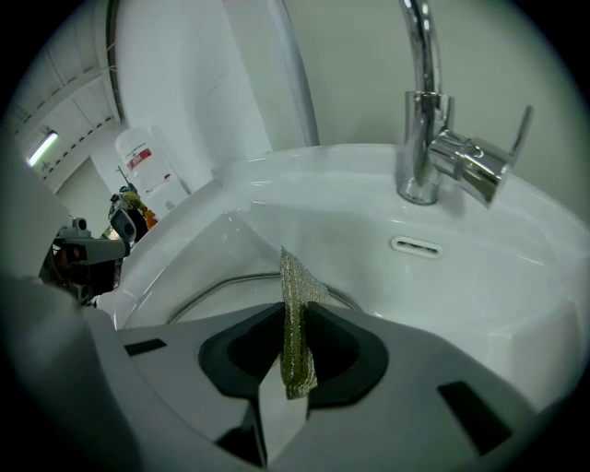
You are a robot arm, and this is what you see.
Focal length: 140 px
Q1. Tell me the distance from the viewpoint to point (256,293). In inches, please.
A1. 9 inches

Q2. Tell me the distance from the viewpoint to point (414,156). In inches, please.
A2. 4 inches

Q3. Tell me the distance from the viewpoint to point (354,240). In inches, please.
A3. 6 inches

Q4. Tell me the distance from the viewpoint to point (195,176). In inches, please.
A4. 24 inches

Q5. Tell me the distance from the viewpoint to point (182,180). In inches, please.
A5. 32 inches

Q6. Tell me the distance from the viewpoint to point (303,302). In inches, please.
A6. 4 inches

